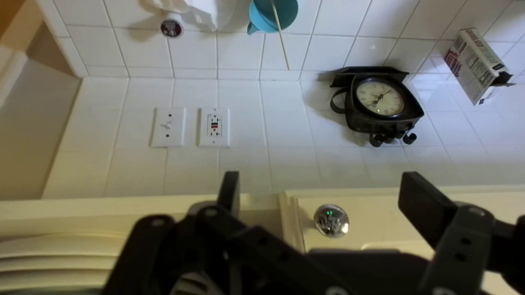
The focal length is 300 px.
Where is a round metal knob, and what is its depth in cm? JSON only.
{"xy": [332, 221], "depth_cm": 25.5}
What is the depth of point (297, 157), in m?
0.683
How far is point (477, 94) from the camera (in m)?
0.703
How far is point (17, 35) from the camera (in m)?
0.789
